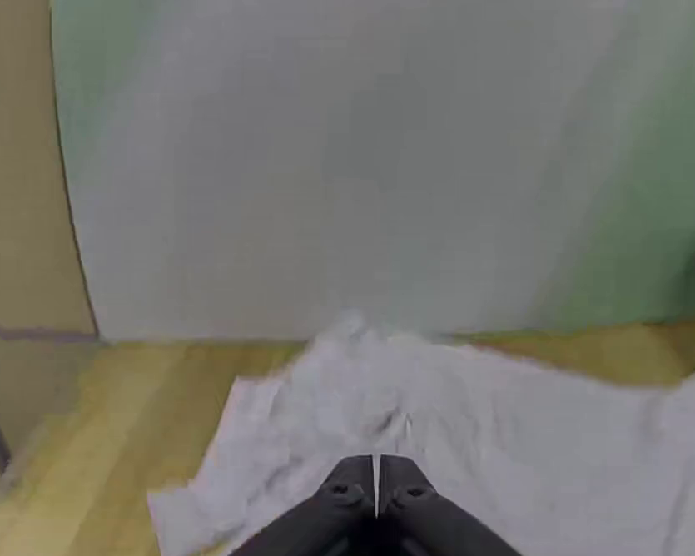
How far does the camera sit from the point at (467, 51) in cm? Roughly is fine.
roughly 50cm
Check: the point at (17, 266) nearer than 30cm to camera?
no
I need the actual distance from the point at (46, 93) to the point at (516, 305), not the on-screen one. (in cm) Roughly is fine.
roughly 73cm
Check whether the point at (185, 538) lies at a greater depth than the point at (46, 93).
no
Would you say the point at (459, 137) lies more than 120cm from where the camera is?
no
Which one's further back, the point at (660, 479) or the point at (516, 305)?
the point at (516, 305)
